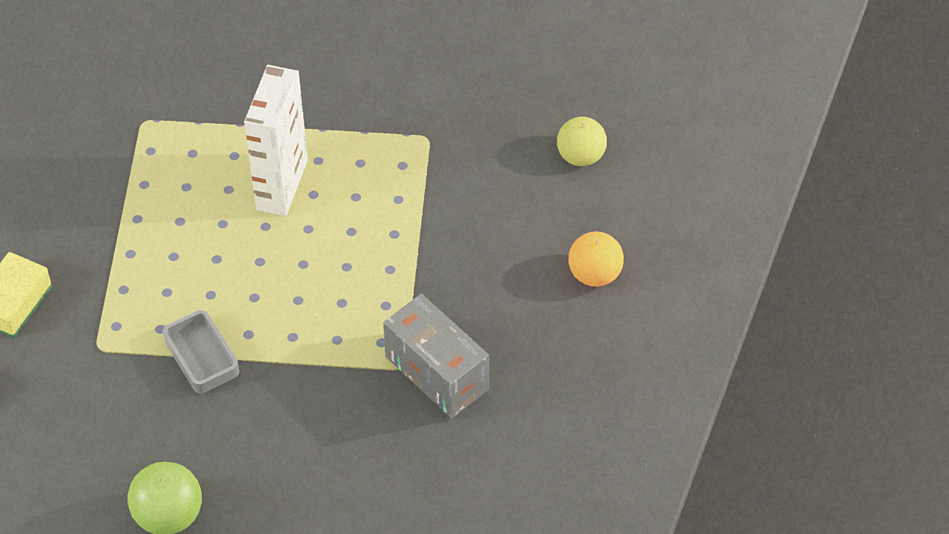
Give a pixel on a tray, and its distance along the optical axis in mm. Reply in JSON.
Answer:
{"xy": [201, 351], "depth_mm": 2819}

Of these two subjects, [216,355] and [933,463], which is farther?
[933,463]

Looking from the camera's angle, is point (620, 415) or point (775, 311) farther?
point (775, 311)

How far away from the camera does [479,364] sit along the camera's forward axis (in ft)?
8.940

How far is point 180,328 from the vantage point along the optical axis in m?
2.832

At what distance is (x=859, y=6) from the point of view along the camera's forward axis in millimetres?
3134

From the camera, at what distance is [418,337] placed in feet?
8.993

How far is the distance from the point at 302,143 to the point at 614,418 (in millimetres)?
532

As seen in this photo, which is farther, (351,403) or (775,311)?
(775,311)

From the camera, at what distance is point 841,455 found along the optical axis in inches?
145.69

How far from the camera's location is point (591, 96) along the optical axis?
3.048 metres

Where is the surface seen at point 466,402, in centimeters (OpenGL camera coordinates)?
(-0.9, -15.9, -276.7)

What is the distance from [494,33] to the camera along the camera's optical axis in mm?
3110

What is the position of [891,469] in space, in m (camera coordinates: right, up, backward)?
(0.652, -0.316, -3.686)

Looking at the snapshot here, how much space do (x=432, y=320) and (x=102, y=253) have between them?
445 mm

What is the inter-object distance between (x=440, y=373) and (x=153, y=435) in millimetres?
347

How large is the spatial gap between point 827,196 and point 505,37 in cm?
106.0

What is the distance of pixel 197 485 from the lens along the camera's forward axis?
2.660 metres
